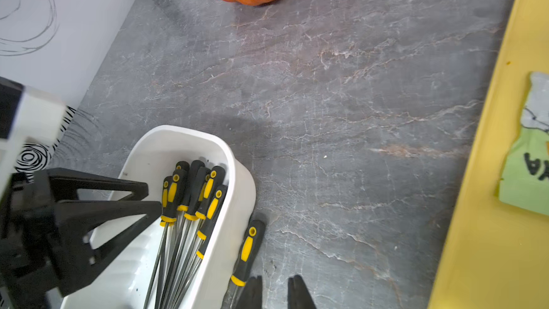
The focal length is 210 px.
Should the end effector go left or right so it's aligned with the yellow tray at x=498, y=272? From what I can see, right.
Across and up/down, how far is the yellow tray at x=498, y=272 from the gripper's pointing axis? The gripper should go 6.0 in to the right and 1.4 in down.
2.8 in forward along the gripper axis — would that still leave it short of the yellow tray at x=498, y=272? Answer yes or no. no
